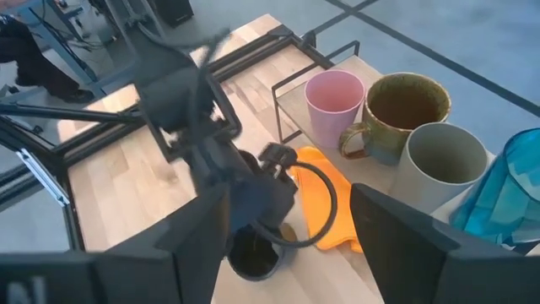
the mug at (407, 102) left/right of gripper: right
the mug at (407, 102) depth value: 39.5 cm
